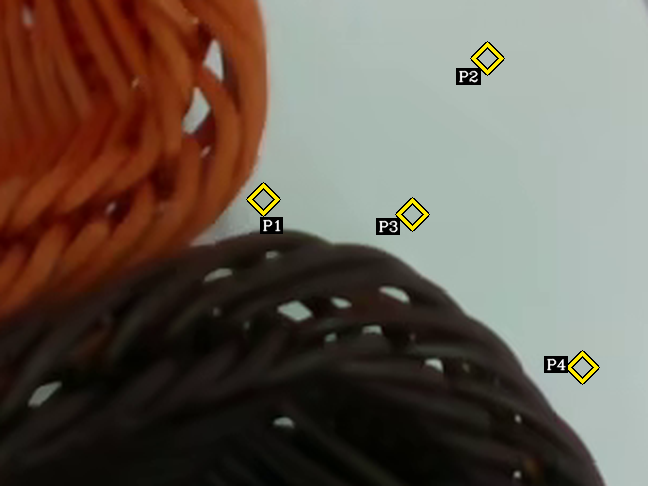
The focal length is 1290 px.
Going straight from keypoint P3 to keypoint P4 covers 6 centimetres.
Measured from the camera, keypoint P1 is 27 centimetres away.
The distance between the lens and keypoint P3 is 29 centimetres.
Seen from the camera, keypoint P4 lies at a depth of 30 centimetres.
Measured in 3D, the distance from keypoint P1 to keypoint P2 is 8 centimetres.
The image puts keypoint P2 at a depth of 31 centimetres.
